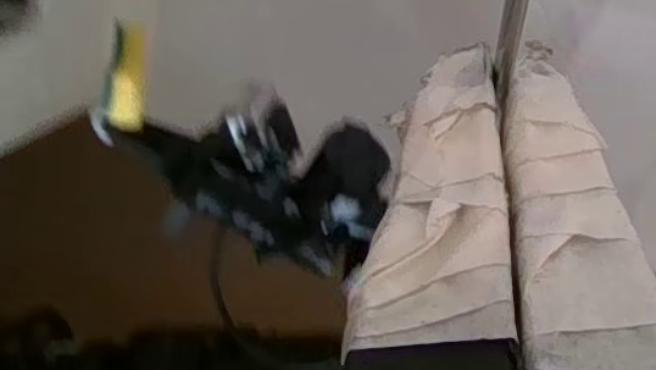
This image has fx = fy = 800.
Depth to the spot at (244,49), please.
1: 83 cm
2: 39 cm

1

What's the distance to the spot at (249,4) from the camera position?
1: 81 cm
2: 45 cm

1

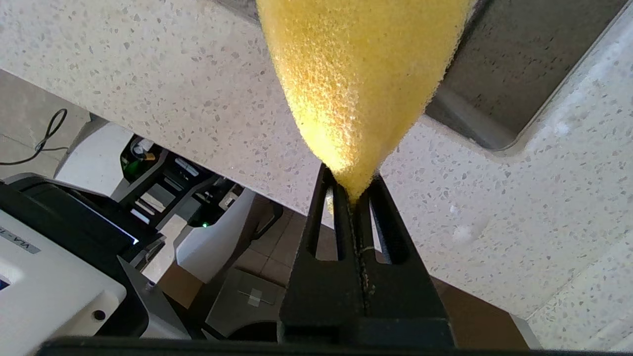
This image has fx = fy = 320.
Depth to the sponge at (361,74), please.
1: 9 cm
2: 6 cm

1

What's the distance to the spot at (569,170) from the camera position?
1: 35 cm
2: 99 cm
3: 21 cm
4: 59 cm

3

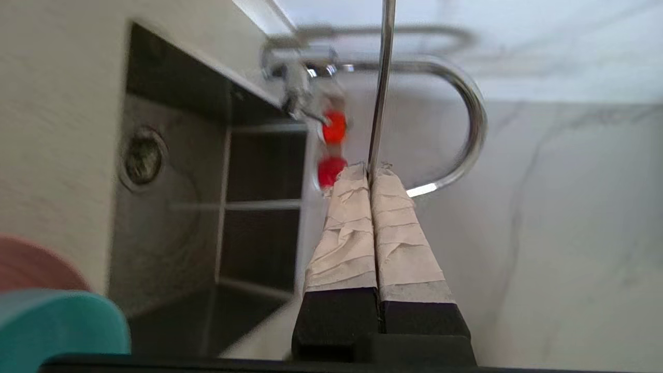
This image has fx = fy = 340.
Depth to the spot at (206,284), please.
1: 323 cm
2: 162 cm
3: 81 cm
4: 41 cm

3

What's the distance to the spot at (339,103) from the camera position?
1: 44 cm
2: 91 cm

2

